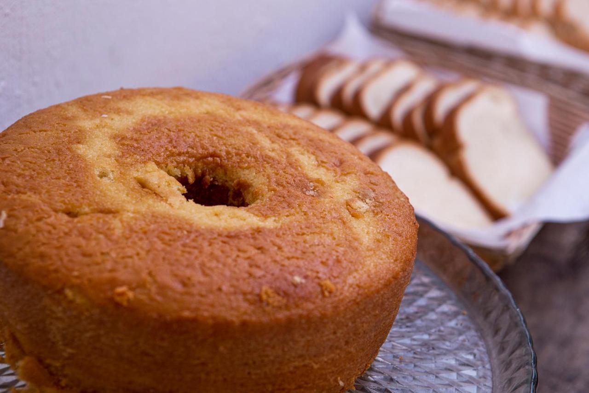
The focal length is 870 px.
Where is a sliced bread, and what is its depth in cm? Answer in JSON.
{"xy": [494, 150], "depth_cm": 75.0}
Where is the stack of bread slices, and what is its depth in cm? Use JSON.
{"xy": [429, 135], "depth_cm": 75.0}
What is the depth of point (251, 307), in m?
0.357
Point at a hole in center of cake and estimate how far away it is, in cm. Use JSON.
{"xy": [214, 191], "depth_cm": 41.4}
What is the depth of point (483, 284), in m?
0.454
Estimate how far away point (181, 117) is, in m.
0.418
